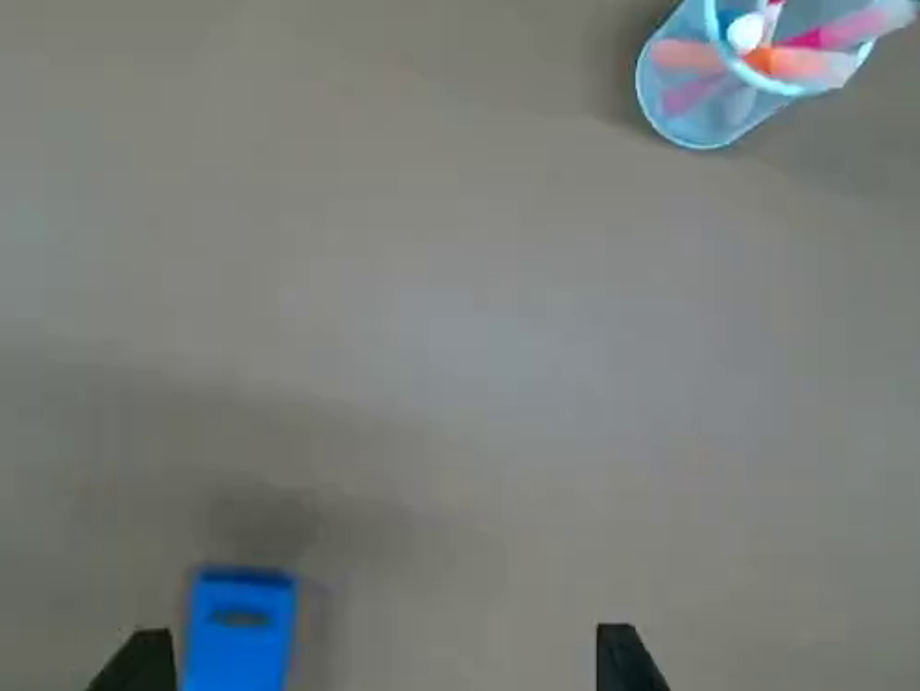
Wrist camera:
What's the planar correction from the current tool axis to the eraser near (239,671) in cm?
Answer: left: 9.6 cm, then down: 12.8 cm
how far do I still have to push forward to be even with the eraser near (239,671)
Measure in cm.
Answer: 21.4 cm
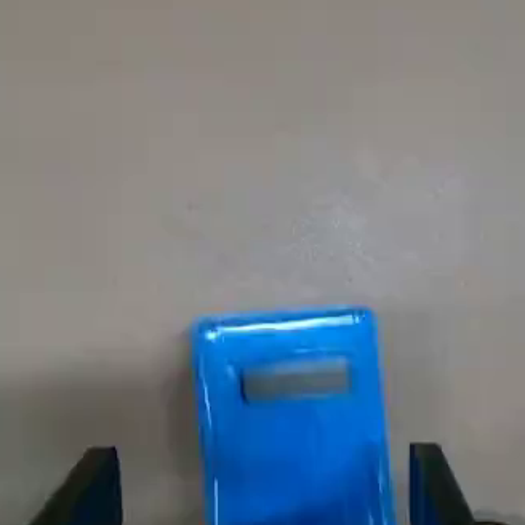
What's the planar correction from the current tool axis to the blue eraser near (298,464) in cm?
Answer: right: 0.7 cm, then down: 0.4 cm
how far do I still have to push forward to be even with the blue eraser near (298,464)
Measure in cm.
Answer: 0.6 cm
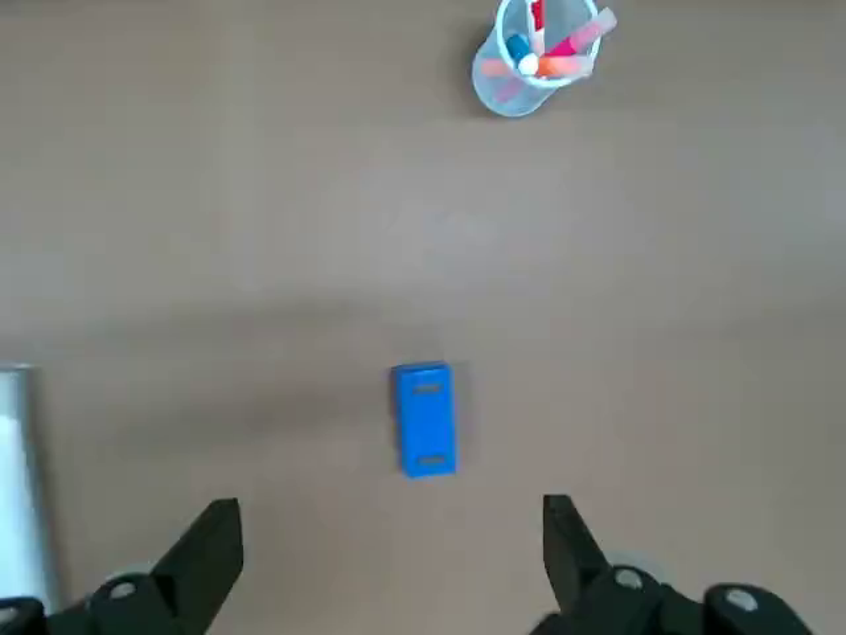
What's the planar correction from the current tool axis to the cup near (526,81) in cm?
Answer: right: 9.3 cm, then up: 22.2 cm
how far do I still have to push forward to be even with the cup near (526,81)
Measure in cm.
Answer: 30.0 cm
